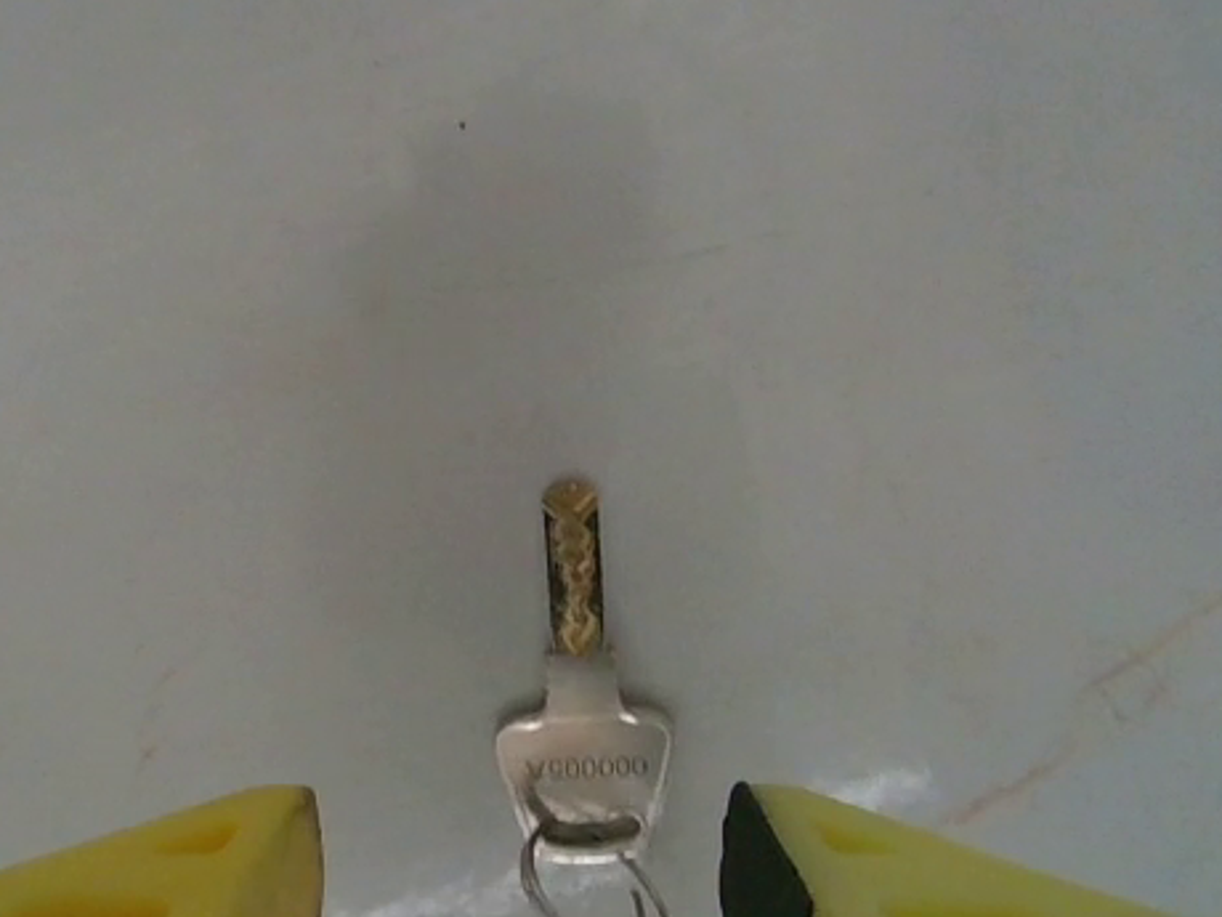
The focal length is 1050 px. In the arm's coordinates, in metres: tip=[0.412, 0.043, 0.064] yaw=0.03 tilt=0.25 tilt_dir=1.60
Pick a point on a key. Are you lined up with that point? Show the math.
Key: at (577, 655)
Spot straight below the gripper: (526, 645)
Error right in the picture ~ 0.006 m
Error up in the picture ~ -0.001 m
Picture right, in the arm's axes = (cos(yaw), sin(yaw)) = (cos(0.03), sin(0.03)) = (1.000, 0.030)
Picture up, in the arm's axes = (-sin(yaw), cos(yaw)) = (-0.030, 1.000)
Move = error right * picture right + error up * picture up = 0.006 * (1.000, 0.030) + (-0.001) * (-0.030, 1.000) = (0.006, -0.001) m
New position = tip + move = (0.412, 0.043) + (0.006, -0.001) = (0.418, 0.042) m
Distance to move = sqrt(0.006**2 + (-0.001)**2) = 0.006 m
Lined up (within 0.02 m)? 0.006 < 0.02, so yes
